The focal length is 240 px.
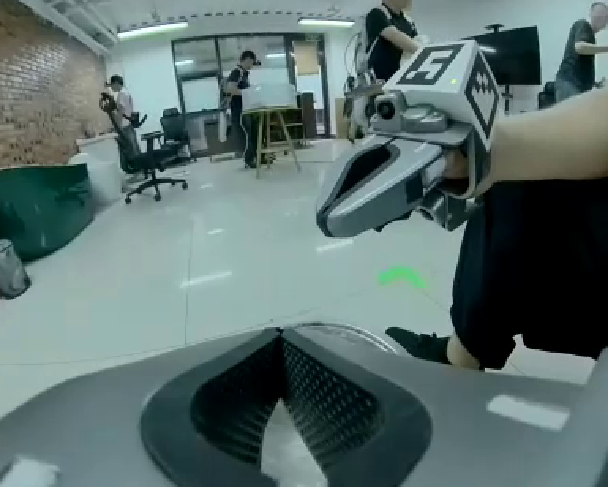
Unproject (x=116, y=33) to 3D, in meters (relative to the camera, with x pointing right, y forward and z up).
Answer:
(-3.027, 2.307, 3.418)

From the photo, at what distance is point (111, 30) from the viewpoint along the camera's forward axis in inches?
86.12

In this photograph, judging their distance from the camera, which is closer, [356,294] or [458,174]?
[458,174]

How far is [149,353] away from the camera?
61.9 centimetres

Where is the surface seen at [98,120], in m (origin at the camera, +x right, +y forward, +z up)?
(-3.260, 2.685, 1.914)

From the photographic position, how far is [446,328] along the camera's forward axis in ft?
2.226

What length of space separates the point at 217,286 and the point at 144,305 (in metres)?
0.299

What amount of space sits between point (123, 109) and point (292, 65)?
341.5 cm

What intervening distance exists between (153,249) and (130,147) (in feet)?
4.999

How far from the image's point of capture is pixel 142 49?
9.713 feet

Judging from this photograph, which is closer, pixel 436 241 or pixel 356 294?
pixel 356 294

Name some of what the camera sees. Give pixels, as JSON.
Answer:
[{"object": "clear trash bag", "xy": [296, 471]}]

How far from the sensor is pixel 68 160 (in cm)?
196.3

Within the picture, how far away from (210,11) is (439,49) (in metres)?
4.905

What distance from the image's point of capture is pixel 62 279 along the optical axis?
3.000ft

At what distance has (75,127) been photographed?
2.068 meters

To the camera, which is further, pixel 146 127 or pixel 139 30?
pixel 146 127

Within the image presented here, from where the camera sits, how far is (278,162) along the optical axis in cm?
312.1
